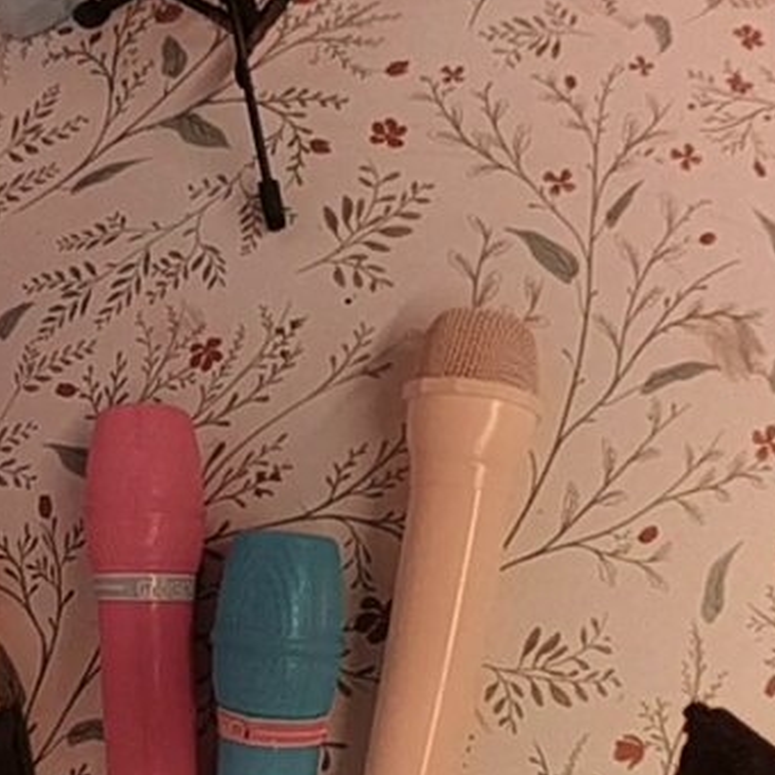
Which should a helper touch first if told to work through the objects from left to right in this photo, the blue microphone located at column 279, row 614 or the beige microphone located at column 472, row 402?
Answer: The blue microphone
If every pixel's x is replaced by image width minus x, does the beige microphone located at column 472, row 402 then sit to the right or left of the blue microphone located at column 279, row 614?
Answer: Left
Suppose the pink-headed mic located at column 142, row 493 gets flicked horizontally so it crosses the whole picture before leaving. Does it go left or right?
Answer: Right
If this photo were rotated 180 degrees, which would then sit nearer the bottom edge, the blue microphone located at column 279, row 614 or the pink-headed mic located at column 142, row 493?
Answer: The pink-headed mic
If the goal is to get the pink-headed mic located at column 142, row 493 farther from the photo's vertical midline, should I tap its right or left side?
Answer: Right
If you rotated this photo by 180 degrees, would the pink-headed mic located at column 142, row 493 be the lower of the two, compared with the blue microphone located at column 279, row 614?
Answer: Yes
